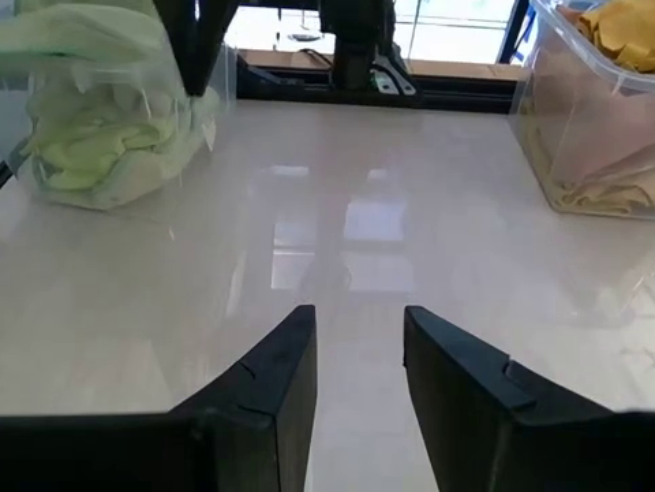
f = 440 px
Prompt: what is distance of the spot at pixel (272, 201) to the camera
Use m. Round it. Leave out the unit.
Response: 0.44

Prompt: Find the distance between the spot at pixel (165, 194) and the camera. Use m. Round it. Leave out the unit.
Response: 0.43

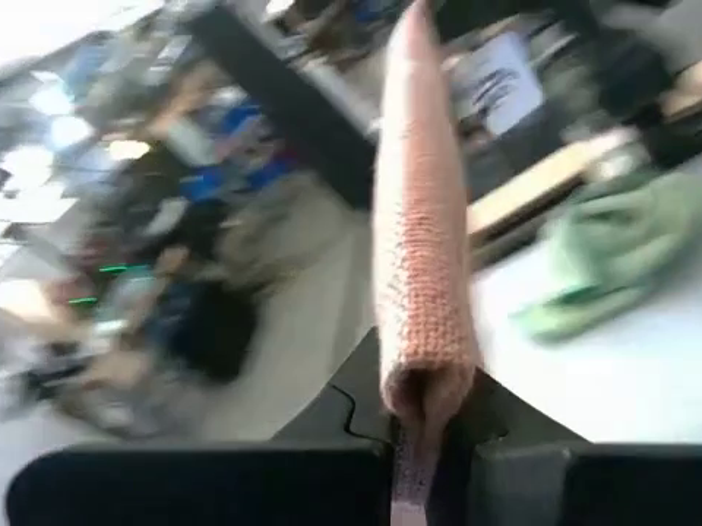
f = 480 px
Prompt: what is distance of the spot at pixel (484, 415) to the camera
Use m. Round it. Leave out the unit.
Response: 0.06

Prompt: Find the distance between the spot at pixel (103, 366) and the camera. Use m. Round it. Leave out the unit.
Response: 3.38

